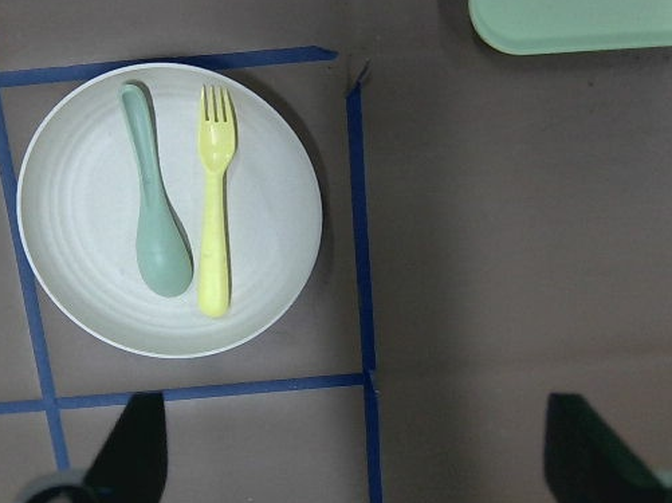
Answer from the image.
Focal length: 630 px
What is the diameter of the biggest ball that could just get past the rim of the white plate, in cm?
19.4 centimetres
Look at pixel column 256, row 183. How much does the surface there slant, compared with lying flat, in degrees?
4 degrees
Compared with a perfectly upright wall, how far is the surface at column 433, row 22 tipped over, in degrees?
90 degrees
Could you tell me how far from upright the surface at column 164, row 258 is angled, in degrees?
76 degrees
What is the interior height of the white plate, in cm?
2.1 centimetres
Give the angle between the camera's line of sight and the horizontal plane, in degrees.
71 degrees
